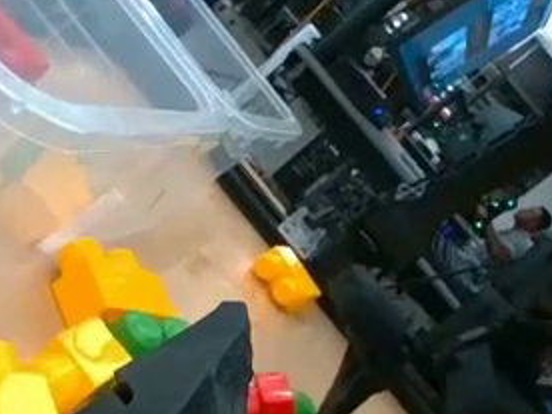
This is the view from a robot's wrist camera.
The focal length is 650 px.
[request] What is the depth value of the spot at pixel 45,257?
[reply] About 40.3 centimetres from the camera.
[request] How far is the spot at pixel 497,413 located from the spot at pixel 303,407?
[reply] Straight line: 13.5 centimetres.
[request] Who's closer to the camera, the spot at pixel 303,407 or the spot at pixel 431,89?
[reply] It's the spot at pixel 303,407.
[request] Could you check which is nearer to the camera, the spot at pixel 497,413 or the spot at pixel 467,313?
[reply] The spot at pixel 497,413, by the look of it.
